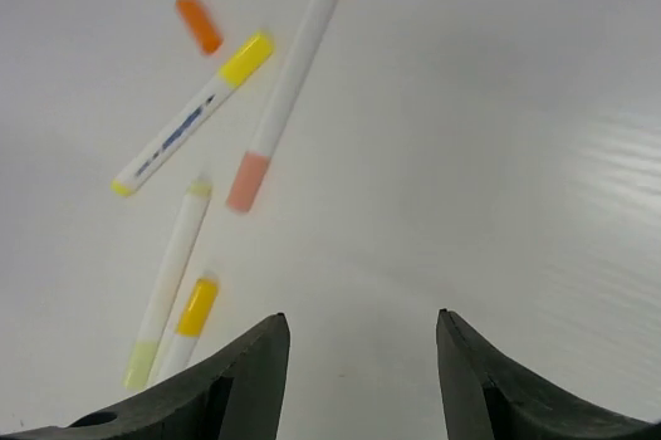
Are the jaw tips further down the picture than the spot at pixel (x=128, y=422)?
no
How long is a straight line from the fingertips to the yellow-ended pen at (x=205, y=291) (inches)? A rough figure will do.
6 inches
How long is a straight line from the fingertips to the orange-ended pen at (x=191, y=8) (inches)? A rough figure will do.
8 inches
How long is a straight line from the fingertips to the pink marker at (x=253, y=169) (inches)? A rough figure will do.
5 inches
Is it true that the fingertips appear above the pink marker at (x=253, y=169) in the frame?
no
